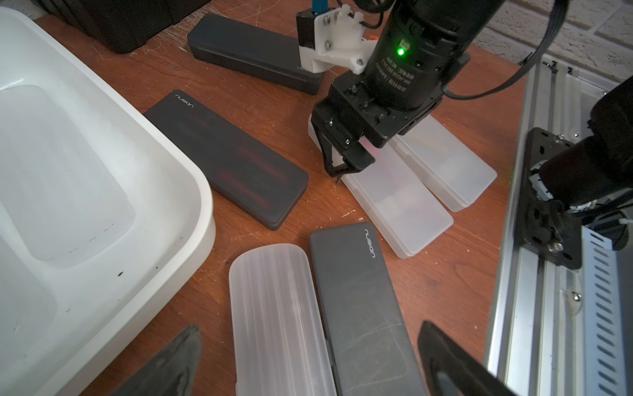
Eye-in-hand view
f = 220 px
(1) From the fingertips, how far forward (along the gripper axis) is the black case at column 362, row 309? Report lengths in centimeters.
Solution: ~7.3 centimeters
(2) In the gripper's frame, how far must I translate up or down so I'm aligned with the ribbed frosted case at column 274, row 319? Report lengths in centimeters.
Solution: down: 8.5 centimeters
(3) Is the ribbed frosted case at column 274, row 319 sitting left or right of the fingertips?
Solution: left
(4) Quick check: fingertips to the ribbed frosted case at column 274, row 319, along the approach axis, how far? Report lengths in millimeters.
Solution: ~69 millimeters
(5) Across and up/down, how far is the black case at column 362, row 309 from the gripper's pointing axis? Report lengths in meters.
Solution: right: 0.045 meters, down: 0.078 meters
